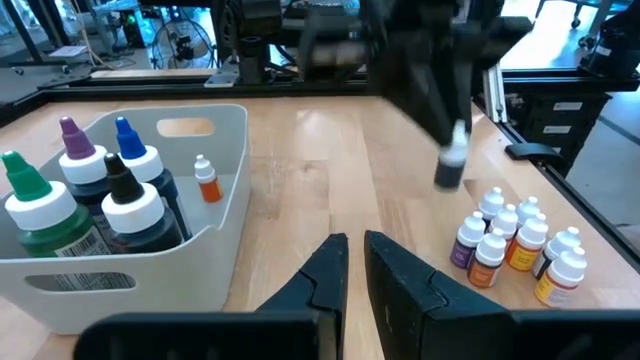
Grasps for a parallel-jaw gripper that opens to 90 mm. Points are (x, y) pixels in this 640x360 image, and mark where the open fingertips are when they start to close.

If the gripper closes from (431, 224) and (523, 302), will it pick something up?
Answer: Yes

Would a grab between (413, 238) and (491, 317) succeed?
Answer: No

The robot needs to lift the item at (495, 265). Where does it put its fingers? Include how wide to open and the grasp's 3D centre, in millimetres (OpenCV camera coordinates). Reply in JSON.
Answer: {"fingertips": [[444, 221], [515, 303]], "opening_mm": 81, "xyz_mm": [113, 55, 239]}

